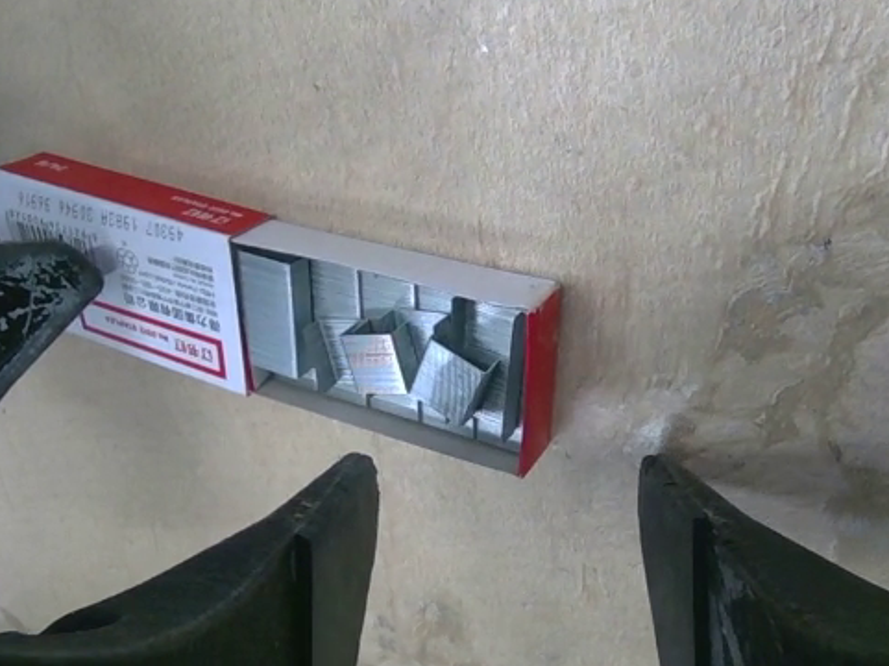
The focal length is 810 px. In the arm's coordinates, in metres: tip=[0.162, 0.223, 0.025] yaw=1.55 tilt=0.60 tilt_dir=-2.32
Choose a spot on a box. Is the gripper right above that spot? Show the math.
Box: pixel (389, 337)
Spot straight below the gripper: (520, 455)
Gap right in the image ≈ -0.026 m
Gap up in the image ≈ 0.020 m
Image right, in the arm's axes = (cos(yaw), sin(yaw)) = (cos(1.55), sin(1.55)) = (0.021, 1.000)
Image up, in the arm's axes = (-sin(yaw), cos(yaw)) = (-1.000, 0.021)
Move = gap right · image right + gap up · image up = -0.026 · (0.021, 1.000) + 0.020 · (-1.000, 0.021) = (-0.021, -0.026) m
Target = tip + move = (0.162, 0.223) + (-0.021, -0.026) = (0.141, 0.197) m
Distance to move = √((-0.021)² + (-0.026)²) = 0.033 m
Lined up (within 0.02 m)? 0.033 ≥ 0.02, so no
